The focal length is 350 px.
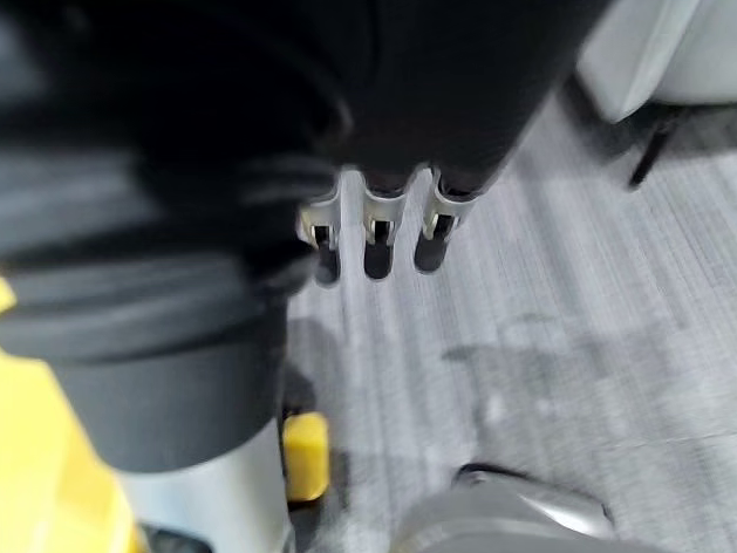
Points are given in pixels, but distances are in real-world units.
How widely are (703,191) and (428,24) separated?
732 millimetres

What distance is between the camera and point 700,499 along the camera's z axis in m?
0.422

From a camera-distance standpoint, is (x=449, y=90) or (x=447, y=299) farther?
(x=447, y=299)

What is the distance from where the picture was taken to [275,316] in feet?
0.177

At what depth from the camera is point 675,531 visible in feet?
1.367

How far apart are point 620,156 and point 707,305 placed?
0.890ft

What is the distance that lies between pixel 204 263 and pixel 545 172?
70.8 cm

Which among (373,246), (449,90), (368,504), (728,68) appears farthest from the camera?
(368,504)

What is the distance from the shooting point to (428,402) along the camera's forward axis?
54.5 centimetres

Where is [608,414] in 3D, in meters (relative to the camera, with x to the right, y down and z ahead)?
(0.326, 0.188, 0.483)

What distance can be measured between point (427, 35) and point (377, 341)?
580mm

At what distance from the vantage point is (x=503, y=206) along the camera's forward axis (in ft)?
2.102

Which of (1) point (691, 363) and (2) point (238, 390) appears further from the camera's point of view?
(1) point (691, 363)

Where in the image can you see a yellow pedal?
[306,457]

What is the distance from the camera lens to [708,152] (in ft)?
1.896

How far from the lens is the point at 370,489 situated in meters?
0.516

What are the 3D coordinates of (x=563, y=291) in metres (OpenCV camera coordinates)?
(0.301, 0.024, 0.559)

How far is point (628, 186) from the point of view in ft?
1.945
